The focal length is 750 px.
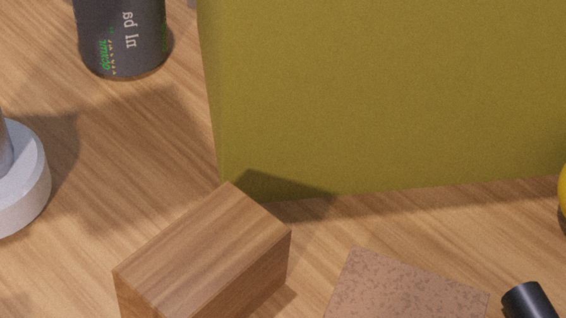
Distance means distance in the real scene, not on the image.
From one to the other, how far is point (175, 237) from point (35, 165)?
125 mm

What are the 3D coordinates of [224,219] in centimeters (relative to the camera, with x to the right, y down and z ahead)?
(-3.4, 3.6, 43.9)

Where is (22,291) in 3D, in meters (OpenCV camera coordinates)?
(-0.164, 0.083, 0.469)

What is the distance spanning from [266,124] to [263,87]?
3.2 cm

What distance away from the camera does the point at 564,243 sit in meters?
0.519

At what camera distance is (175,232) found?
43.1cm

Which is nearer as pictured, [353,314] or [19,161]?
[353,314]

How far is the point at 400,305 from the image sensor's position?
1.411ft

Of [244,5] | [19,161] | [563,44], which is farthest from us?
[19,161]

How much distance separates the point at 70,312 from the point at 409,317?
0.679 ft

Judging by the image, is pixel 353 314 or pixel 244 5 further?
pixel 353 314

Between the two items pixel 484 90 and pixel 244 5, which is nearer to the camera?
pixel 244 5

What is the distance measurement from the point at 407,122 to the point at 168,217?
17.4 centimetres

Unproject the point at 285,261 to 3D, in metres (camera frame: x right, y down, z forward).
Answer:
(0.002, 0.064, 0.461)

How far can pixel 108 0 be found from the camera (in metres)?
0.536

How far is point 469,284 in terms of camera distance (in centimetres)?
49.3

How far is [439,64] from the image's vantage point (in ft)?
1.477

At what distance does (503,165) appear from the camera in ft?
1.773

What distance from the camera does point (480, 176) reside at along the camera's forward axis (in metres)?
0.546

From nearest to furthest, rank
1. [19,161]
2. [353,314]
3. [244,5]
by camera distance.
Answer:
[244,5] → [353,314] → [19,161]

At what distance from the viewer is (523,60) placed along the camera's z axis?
0.460m

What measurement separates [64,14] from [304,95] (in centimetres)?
29.5

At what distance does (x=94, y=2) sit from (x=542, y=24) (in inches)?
12.12
